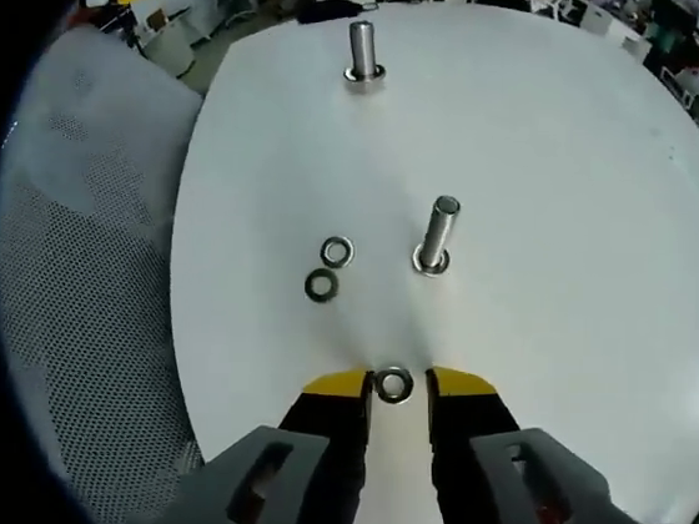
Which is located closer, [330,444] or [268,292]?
[330,444]

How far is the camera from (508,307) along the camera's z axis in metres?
0.127

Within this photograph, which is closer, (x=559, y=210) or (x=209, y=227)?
(x=559, y=210)

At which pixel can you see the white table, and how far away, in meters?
(568, 228), 0.134 meters

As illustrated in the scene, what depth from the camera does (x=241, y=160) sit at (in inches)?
7.63

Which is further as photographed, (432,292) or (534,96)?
(534,96)

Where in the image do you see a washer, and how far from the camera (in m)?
(395, 386), 0.124 m

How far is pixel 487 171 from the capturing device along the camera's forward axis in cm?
15.7

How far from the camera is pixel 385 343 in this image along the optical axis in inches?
5.19

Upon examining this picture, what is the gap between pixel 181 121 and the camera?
242 millimetres

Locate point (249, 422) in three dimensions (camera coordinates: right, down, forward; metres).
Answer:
(-0.062, 0.093, 0.126)

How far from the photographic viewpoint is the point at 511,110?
17.7 centimetres

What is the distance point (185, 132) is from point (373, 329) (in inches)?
11.92

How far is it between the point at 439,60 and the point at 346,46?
11.8cm

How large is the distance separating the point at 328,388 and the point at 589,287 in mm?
169

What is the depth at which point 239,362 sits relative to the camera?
0.139 metres

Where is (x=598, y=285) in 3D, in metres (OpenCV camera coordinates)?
(0.165, 0.018, 0.118)

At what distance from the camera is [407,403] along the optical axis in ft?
0.392

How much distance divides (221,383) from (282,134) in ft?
0.621
